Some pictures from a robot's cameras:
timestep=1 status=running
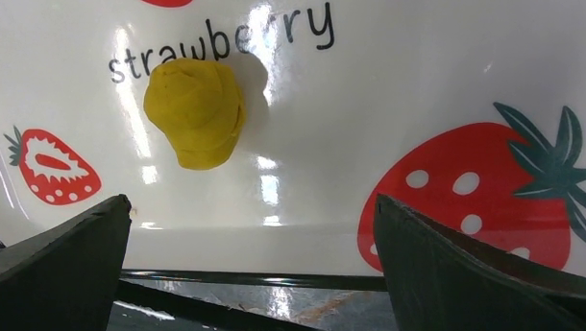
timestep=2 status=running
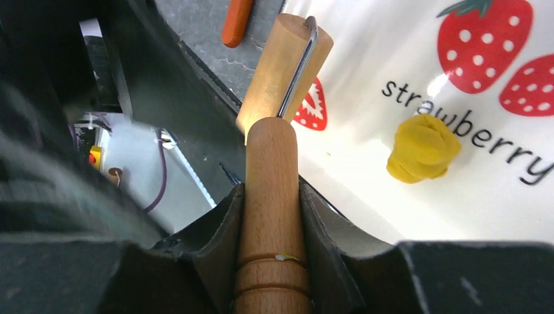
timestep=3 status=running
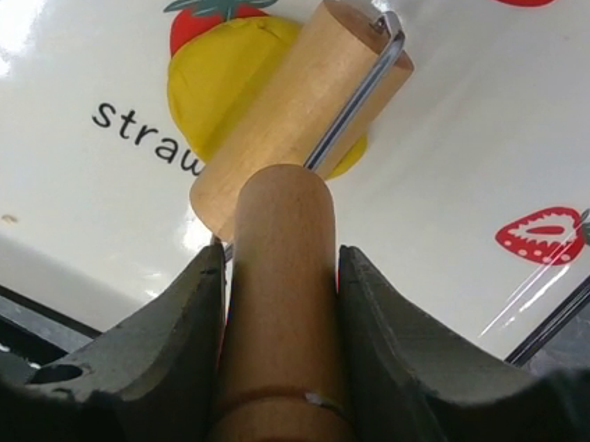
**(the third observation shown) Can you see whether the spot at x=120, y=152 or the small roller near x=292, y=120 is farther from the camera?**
spot at x=120, y=152

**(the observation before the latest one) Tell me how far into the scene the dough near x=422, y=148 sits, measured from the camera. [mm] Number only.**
163

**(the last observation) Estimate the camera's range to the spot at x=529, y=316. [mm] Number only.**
293

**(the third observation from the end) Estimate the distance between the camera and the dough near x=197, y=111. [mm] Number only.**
146

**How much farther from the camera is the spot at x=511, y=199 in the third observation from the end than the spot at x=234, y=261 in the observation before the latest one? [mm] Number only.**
46

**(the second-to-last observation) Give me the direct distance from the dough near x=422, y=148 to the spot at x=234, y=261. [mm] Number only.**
124

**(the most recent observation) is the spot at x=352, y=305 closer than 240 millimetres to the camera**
Yep.

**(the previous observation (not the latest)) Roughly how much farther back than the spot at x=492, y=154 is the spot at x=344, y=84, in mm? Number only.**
67

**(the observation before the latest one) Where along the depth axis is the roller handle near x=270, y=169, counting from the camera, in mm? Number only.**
129

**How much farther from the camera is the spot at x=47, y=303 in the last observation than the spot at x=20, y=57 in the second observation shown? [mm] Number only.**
187

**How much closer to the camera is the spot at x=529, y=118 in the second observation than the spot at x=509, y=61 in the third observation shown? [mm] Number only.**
83

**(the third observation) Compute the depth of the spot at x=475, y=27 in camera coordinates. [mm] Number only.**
231

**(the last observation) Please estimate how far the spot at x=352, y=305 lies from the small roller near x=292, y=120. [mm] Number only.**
98

